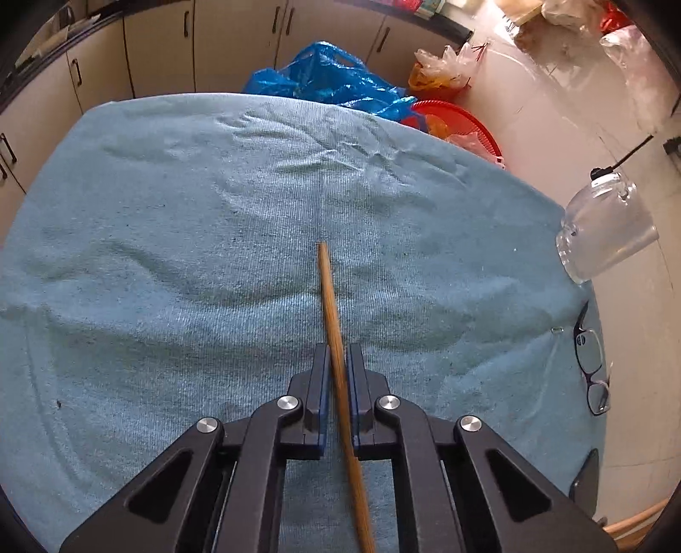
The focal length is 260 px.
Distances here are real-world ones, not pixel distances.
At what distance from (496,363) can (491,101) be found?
0.860 meters

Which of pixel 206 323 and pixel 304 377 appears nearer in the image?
pixel 304 377

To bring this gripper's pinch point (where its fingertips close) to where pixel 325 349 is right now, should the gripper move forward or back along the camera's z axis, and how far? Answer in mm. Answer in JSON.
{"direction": "back", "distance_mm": 18}

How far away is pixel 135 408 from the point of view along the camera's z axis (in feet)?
0.291

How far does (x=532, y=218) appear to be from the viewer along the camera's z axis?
24.5 centimetres

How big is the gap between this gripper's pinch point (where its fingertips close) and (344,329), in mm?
13

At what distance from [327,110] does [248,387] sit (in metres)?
0.230

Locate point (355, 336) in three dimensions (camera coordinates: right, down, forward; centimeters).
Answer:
(0.8, 2.7, 13.5)

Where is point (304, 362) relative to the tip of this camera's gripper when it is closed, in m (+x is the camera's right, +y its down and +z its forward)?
(-0.017, 0.004, -0.007)

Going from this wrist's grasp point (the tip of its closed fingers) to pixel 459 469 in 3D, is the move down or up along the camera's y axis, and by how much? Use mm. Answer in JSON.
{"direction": "down", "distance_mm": 17}

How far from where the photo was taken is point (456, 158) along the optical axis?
232 mm

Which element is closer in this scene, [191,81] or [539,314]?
[539,314]

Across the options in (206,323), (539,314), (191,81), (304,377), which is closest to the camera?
(304,377)

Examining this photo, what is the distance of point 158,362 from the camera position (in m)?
0.102

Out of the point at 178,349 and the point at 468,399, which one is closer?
the point at 178,349

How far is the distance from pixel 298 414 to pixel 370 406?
2.3cm

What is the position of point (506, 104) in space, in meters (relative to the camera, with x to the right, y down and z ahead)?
(0.502, -0.540, 0.525)

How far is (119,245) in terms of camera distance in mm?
113

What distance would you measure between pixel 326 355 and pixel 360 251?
71 mm

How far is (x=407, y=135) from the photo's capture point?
219 mm

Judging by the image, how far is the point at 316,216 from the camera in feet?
0.510

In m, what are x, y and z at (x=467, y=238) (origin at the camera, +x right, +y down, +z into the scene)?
(0.103, -0.037, 0.190)

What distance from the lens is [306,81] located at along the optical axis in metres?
0.448

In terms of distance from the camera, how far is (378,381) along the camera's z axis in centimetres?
9.2

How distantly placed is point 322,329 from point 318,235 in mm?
55

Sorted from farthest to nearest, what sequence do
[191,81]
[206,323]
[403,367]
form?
[191,81] → [403,367] → [206,323]

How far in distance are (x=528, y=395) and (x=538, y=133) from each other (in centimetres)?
66.1
